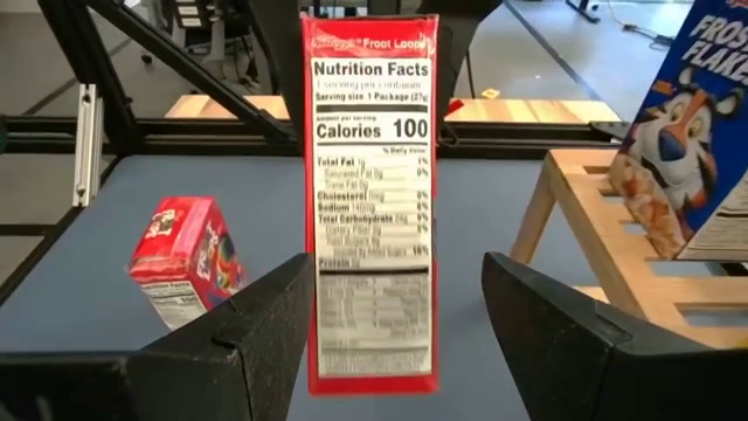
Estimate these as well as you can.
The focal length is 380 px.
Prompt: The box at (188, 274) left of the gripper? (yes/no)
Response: Yes

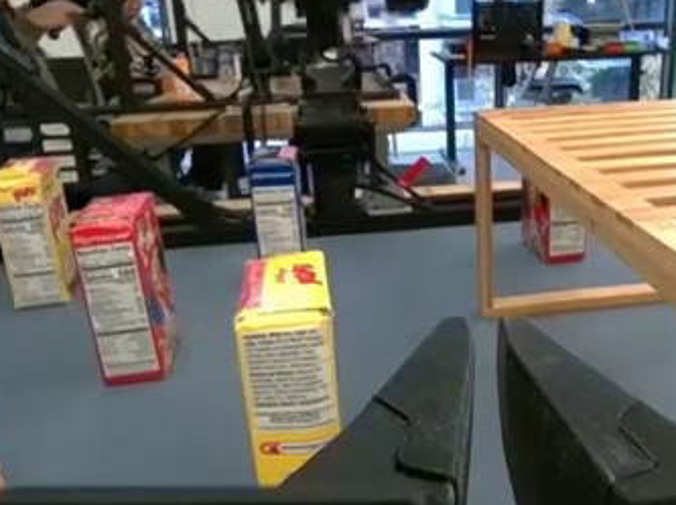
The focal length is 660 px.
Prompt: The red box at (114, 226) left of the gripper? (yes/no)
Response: Yes

